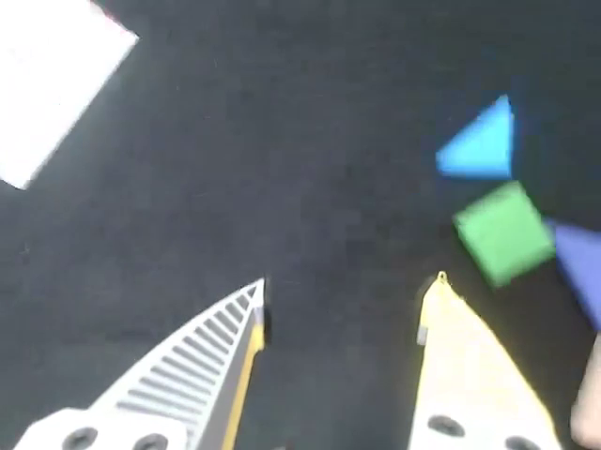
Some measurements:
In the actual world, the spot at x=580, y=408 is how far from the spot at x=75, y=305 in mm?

277

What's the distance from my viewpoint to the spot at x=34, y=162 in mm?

234

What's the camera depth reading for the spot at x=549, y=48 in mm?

217

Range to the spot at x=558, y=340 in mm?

225

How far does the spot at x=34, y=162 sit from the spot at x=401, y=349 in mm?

223

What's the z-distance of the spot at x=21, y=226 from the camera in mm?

237

